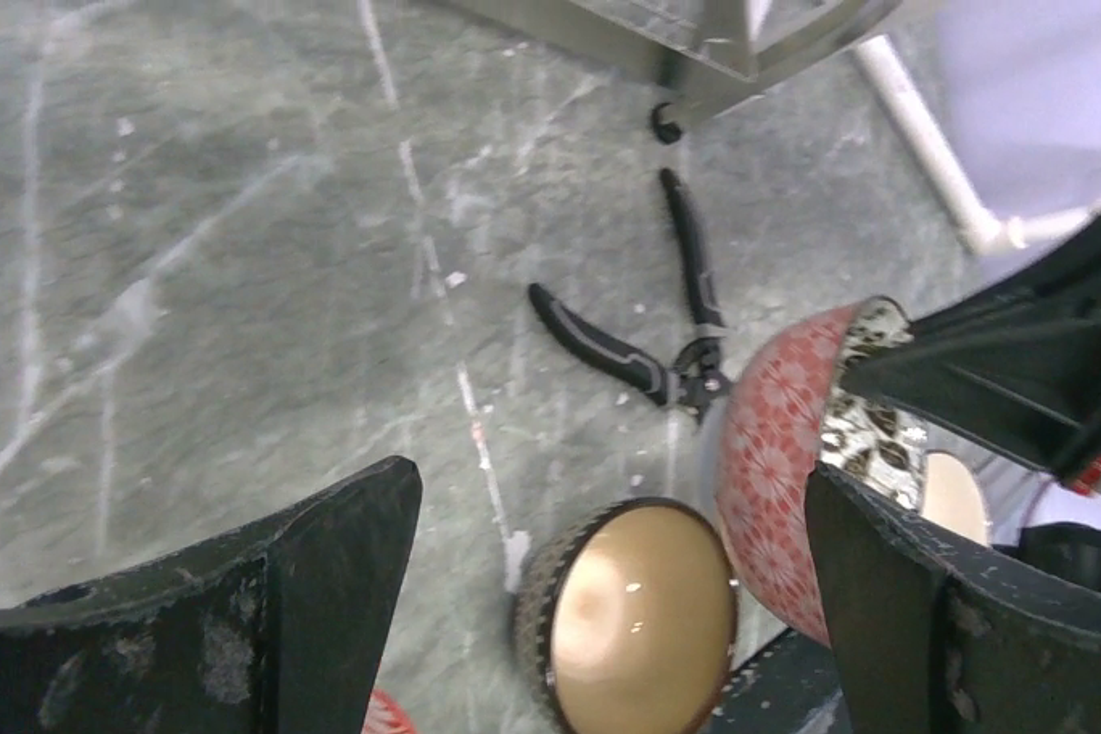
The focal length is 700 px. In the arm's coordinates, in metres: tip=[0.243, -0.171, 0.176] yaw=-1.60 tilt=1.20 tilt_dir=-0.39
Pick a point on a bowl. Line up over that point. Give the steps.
Bowl: at (626, 602)
Going straight down, the gripper lands at: (337, 486)
Error right in the picture ≈ 0.142 m
Error up in the picture ≈ -0.053 m
Picture right, in the arm's axes = (cos(yaw), sin(yaw)) = (cos(-1.60), sin(-1.60)) = (-0.029, -1.000)
Picture up, in the arm's axes = (-sin(yaw), cos(yaw)) = (1.000, -0.029)
Move = error right × picture right + error up × picture up = 0.142 × (-0.029, -1.000) + (-0.053) × (1.000, -0.029) = (-0.057, -0.140) m
Target = tip + move = (0.243, -0.171) + (-0.057, -0.140) = (0.186, -0.311) m
Length of the move = √((-0.057)² + (-0.140)²) = 0.151 m
Already lined up (within 0.02 m)? 0.151 ≥ 0.02, so no
